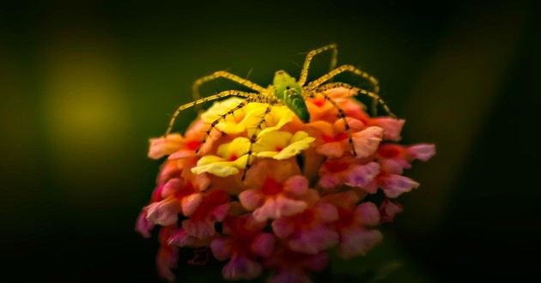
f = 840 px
The camera sees the spot at pixel (331, 119) at a depth of 11.1 cm.
The distance from the camera to the spider at (285, 95) is 10.6 cm.
Measured from the camera, the pink flower at (355, 224) is 9.7 cm away.
Relative to the camera, the spot at pixel (513, 182) sits at a depth of 13.8 cm.
